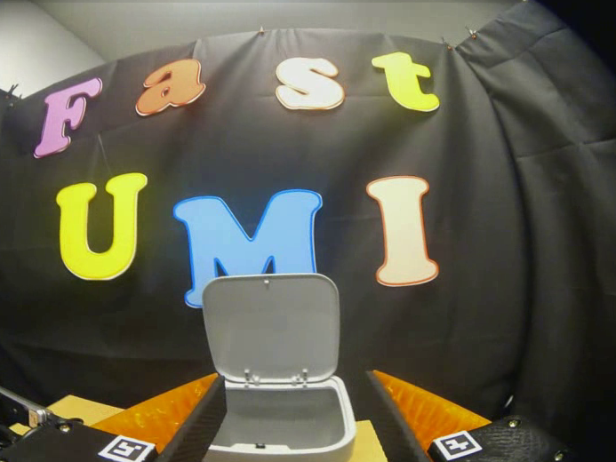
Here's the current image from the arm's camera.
**Question:** Range to the bin seen at (276, 457)? No need to be exact.
**Answer:** around 20 cm

**Question:** Estimate how far from the lens point (380, 191) is. No need to be exact.
**Answer:** around 68 cm

**Question:** What's the 3D distance the bin seen at (276, 457) to point (364, 274)? No need to be exact.
**Answer:** around 52 cm

**Question:** Please tell me the depth of point (145, 388) as seen from the camera. No need to be exact.
**Answer:** around 57 cm

**Question:** How far is point (380, 191) from point (397, 59)? No need to be exact.
**Answer:** around 53 cm

